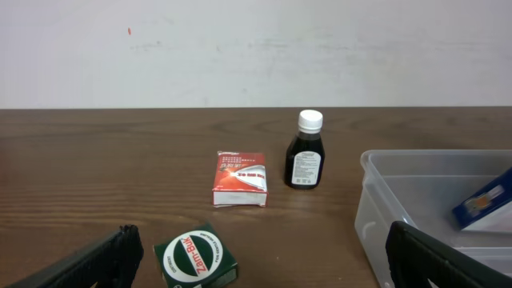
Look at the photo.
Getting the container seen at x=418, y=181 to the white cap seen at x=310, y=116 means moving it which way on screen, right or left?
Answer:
left
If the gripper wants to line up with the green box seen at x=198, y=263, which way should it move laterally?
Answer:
left
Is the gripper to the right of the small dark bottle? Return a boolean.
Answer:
false
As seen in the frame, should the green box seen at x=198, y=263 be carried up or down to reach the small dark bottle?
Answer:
up
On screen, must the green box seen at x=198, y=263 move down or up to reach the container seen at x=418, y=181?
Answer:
up
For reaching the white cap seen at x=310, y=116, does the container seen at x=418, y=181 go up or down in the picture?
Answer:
up
